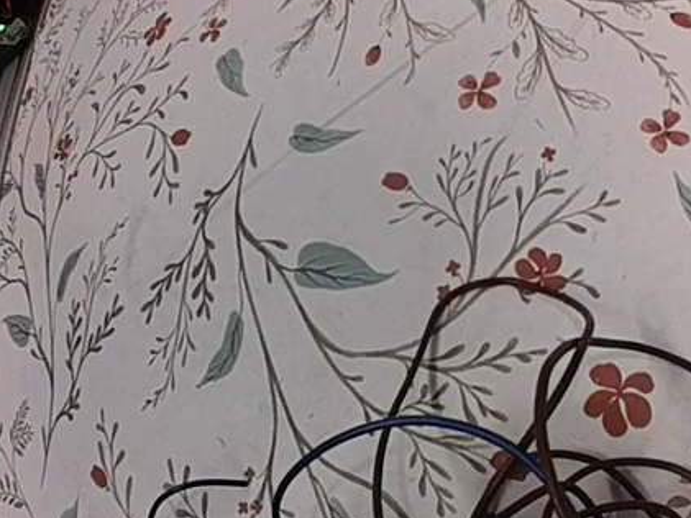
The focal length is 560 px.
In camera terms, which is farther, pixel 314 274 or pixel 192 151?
pixel 192 151

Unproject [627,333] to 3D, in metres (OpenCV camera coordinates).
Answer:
(0.064, 0.017, 0.115)

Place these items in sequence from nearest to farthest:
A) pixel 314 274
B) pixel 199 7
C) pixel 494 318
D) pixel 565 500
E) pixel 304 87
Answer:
pixel 565 500
pixel 494 318
pixel 314 274
pixel 304 87
pixel 199 7

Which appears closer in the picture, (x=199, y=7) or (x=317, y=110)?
(x=317, y=110)

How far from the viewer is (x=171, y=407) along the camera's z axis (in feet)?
0.571

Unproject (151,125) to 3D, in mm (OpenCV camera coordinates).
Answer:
(-84, -57, 226)

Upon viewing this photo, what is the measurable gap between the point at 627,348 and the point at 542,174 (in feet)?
0.163

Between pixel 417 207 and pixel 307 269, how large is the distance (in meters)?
0.037

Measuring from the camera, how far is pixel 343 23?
0.621 ft

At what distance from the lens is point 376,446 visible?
5.37 inches

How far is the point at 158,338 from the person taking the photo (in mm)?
185

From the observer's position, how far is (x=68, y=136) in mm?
265

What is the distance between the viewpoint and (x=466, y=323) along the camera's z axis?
0.443ft

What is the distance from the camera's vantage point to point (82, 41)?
0.297m

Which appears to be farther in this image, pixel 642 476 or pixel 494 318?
pixel 494 318

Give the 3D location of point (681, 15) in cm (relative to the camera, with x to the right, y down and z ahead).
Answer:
(9.4, -7.1, 12.9)

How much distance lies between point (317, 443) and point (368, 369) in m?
0.025

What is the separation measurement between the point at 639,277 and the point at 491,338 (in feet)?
0.126

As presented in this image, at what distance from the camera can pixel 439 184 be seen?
15.0cm

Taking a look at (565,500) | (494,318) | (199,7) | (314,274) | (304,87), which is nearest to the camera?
(565,500)

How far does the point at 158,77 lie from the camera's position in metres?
0.237

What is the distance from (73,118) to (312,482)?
228 mm
